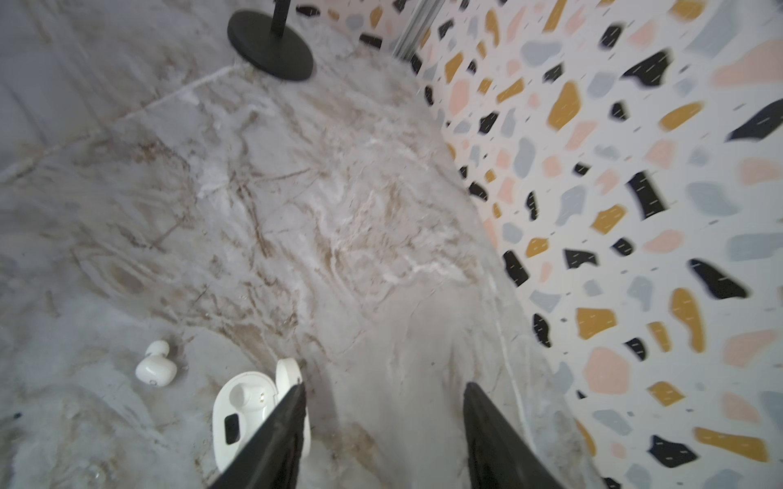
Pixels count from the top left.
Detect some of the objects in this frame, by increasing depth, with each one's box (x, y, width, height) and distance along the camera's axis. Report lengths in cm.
1. white earbud: [135, 340, 42, 47]; 17.4 cm
2. black round stand: [228, 0, 86, 81]; 37.2 cm

